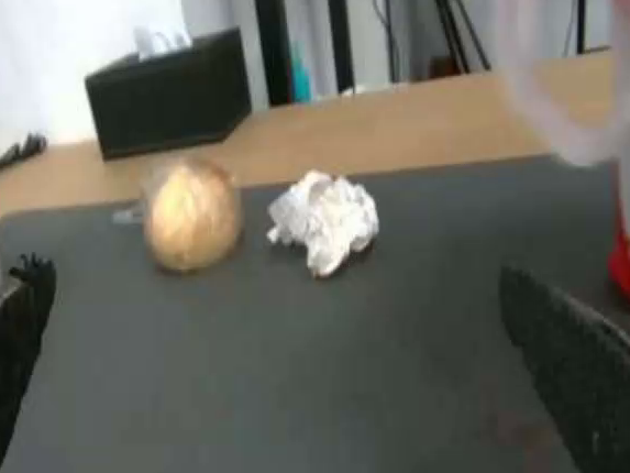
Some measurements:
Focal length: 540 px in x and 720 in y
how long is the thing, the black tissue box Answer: approximately 8.9 inches
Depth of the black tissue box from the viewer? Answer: approximately 28.3 inches
